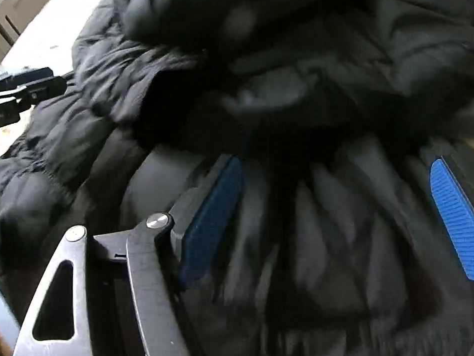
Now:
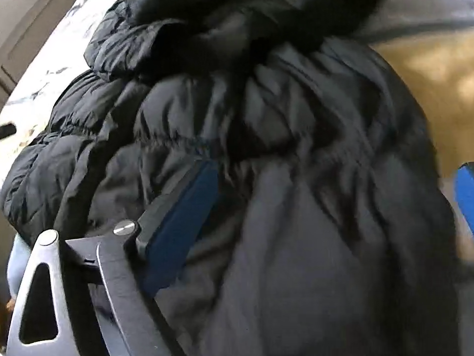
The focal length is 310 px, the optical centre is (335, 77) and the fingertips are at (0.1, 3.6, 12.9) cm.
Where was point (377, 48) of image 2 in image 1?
out of view
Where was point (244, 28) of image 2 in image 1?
[302, 107]
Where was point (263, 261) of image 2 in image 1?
out of view
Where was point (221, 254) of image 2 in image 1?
out of view
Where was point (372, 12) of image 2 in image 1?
out of view
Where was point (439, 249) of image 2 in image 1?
out of view
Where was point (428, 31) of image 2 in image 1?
out of view
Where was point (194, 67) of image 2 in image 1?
[212, 147]
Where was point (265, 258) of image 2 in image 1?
out of view
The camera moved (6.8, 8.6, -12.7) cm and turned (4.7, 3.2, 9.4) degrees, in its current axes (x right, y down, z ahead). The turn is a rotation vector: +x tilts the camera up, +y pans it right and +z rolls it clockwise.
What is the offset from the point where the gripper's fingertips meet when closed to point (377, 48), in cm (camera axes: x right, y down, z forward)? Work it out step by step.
In image 1: out of view, so can't triangulate
Estimated depth ≈ 34.2 cm
Right of the camera = (x − centre x) × depth ÷ focal length = (377 − 335) × 34.2 ÷ 310 = 4.6 cm
Down from the camera = (y − centre y) × depth ÷ focal length = (48 − 77) × 34.2 ÷ 310 = -3.2 cm
From the fingertips = (right, down, depth) − fingertips = (4.6, -3.2, 34.2) − (0.1, 3.6, 12.9) = (4.5, -6.8, 21.3) cm
Is that point where the fingertips would close? no
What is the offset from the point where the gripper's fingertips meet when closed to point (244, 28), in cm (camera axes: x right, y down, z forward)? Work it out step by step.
In image 1: (302, 107)
Lens distortion: small
Without the rotation = (302, 107) rotated by (-4.7, -3.2, -9.4) degrees = (292, 140)
Disparity in y = 140 − 28 = 112 px
Pixels from centre = 140 − 77 = 63 px
Depth = (focal length × move down − pixels from centre × move ahead) ÷ disparity = (310 × 8.6 − 63 × (-12.7)) ÷ 112 = (2666 − (-800.1)) ÷ 112 = 3466.1 ÷ 112 = 30.9 cm
Right of the camera ≈ -9.4 cm
Down from the camera ≈ -5.0 cm
From the fingertips = (right, down, depth) − fingertips = (-9.4, -5.0, 30.9) − (0.1, 3.6, 12.9) = (-9.5, -8.6, 18.0) cm
Is that point where the fingertips would close? no
